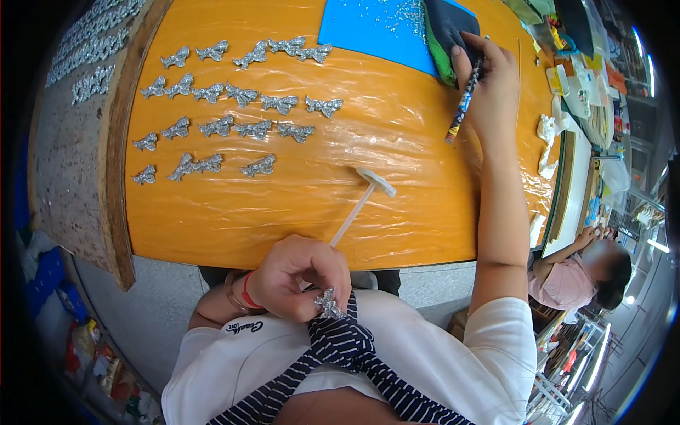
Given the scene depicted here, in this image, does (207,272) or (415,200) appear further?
(207,272)

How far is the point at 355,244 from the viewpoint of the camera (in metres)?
0.23

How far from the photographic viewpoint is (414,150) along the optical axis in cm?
21.6

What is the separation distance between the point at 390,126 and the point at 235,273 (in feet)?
0.78

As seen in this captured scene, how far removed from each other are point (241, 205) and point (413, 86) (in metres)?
0.21

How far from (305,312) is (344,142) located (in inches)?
5.75

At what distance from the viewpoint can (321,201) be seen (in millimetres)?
204

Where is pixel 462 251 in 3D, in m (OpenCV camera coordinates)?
(0.165, 0.061, 0.285)

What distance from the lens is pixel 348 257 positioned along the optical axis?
0.762 ft

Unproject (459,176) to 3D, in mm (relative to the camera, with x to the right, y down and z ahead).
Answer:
(135, -40, 243)

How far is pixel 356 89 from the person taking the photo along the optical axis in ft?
0.59

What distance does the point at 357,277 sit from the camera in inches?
14.82

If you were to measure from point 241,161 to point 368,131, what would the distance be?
0.12m

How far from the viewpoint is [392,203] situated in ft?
0.75

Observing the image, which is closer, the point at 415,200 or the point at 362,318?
the point at 362,318

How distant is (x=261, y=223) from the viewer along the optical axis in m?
0.19

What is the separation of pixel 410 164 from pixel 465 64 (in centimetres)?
12.3

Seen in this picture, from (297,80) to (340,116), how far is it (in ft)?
0.17

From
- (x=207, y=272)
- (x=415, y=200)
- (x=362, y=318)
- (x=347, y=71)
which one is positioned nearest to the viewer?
(x=347, y=71)

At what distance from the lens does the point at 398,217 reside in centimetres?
23.5

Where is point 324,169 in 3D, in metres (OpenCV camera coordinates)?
(-0.024, -0.036, 0.196)

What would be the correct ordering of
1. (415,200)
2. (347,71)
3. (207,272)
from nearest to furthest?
(347,71) < (415,200) < (207,272)
